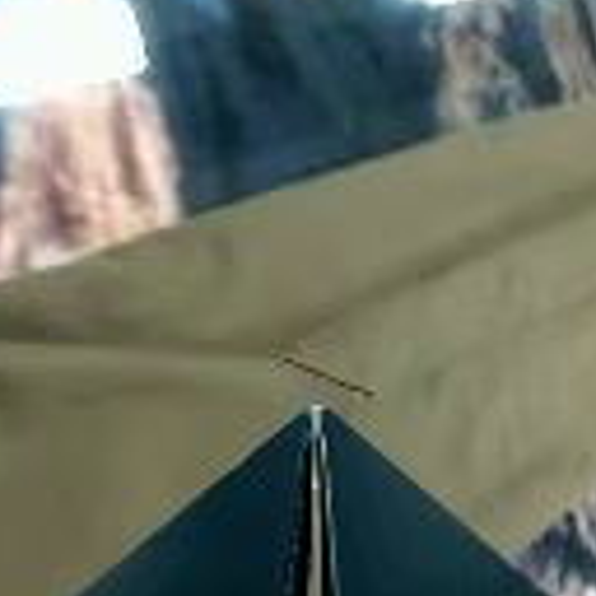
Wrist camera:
How far back from the lens is the spot at pixel x=444, y=253? A rough figure will do. Use a full sentence. Answer: The spot at pixel x=444, y=253 lies at roughly 18 in from the camera.
How far back from the lens is the spot at pixel x=561, y=495? A rough figure will do. Use a full sentence. Answer: The spot at pixel x=561, y=495 lies at roughly 20 in from the camera.
How far back from the lens is the spot at pixel x=398, y=402? A rough figure will do. Use a full sentence. Answer: The spot at pixel x=398, y=402 lies at roughly 18 in from the camera.
How far back from the lens is the spot at pixel x=533, y=481? A rough figure will do. Use a full sentence. Answer: The spot at pixel x=533, y=481 lies at roughly 20 in from the camera.
How far back from the lens is the spot at pixel x=90, y=435? A rough figure will do. Use a full sentence. Answer: The spot at pixel x=90, y=435 lies at roughly 14 in from the camera.
How far back from the lens is the spot at pixel x=495, y=146? A rough figure will do. Use a full sentence. Answer: The spot at pixel x=495, y=146 lies at roughly 19 in from the camera.
